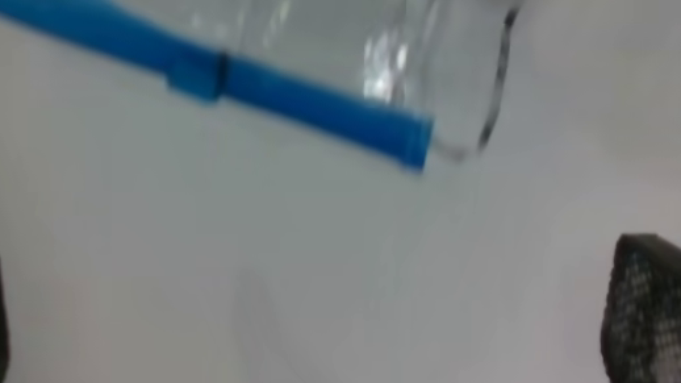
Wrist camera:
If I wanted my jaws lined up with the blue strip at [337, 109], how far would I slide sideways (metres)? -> Something like 0.011 m to the right.
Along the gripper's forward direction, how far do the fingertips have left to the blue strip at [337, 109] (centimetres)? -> 8.5 cm or so.
